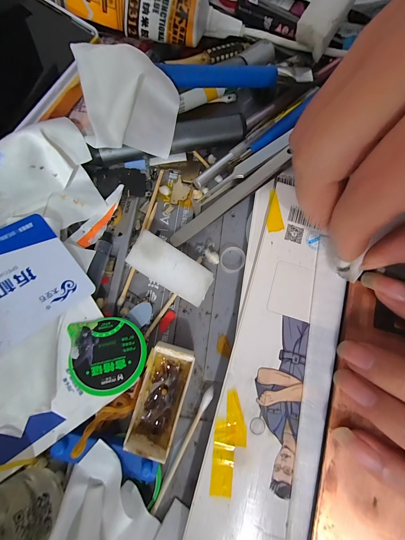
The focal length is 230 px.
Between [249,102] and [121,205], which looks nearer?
[121,205]

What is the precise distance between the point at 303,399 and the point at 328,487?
0.126 feet

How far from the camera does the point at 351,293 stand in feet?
0.422

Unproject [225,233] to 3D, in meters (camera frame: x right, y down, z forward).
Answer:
(0.015, -0.024, 0.147)

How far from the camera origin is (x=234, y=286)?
0.139 meters

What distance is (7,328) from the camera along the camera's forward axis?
0.363 ft

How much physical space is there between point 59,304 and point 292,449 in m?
0.138

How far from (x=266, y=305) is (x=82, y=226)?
119 mm

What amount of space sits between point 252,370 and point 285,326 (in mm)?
30

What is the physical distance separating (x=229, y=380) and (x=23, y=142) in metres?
0.159

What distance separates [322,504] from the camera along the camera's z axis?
0.107 meters

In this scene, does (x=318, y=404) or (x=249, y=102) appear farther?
(x=249, y=102)

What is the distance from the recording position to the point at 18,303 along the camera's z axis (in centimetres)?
11.4

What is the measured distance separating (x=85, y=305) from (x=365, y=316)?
0.502ft

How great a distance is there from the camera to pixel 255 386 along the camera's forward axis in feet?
0.389

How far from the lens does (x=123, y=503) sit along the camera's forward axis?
0.099 meters

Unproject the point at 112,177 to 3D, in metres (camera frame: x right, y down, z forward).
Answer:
(-0.058, -0.059, 0.147)

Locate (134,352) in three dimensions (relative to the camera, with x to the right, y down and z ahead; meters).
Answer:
(-0.035, 0.043, 0.120)

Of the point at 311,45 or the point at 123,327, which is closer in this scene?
the point at 123,327

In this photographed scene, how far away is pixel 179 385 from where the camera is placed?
0.118 m

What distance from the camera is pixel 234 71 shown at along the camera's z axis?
14.1 centimetres
